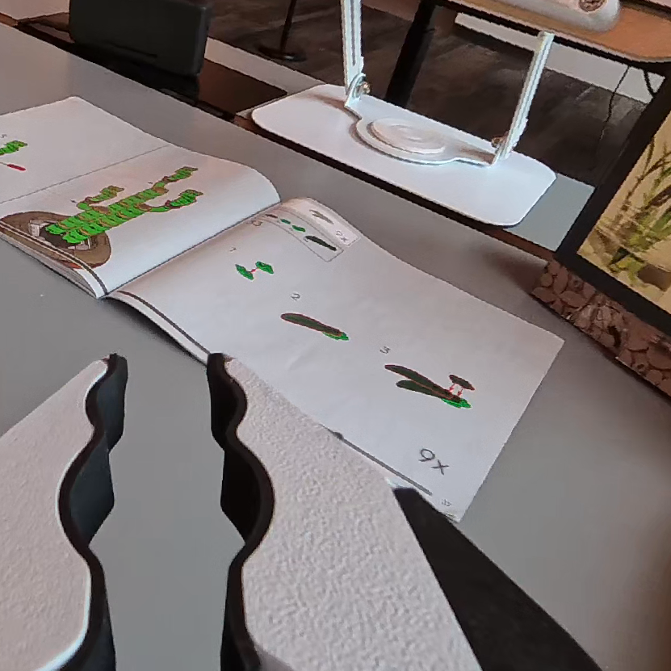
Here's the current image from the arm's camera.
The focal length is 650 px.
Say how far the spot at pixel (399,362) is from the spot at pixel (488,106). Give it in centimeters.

342.7 cm

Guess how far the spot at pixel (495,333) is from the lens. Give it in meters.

0.395 m

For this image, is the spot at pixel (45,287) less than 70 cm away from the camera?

Yes

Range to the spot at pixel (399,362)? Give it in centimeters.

34.5 cm

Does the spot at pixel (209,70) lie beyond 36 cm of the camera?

Yes

